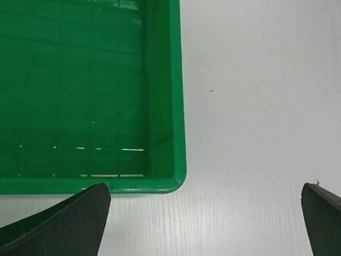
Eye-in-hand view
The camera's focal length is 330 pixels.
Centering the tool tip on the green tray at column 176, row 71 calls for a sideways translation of 2.6 cm to the left.
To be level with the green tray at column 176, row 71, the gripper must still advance 15.9 cm.
